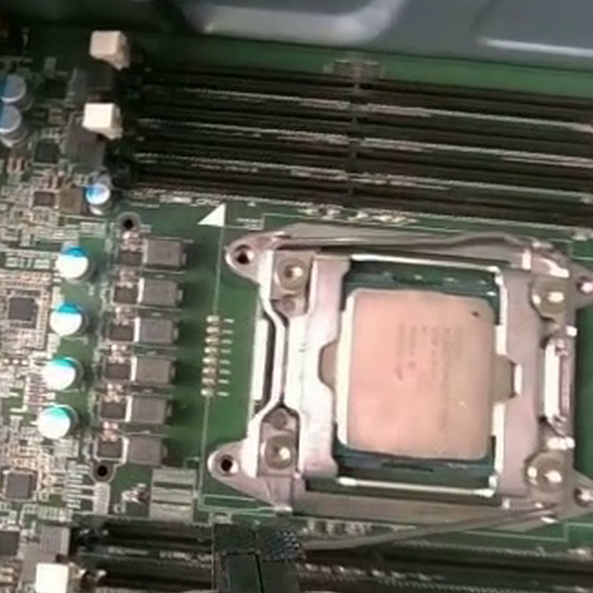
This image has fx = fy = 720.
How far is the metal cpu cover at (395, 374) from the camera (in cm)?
18.9
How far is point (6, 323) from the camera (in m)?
0.19
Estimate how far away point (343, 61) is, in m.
0.20
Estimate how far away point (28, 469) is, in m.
0.19
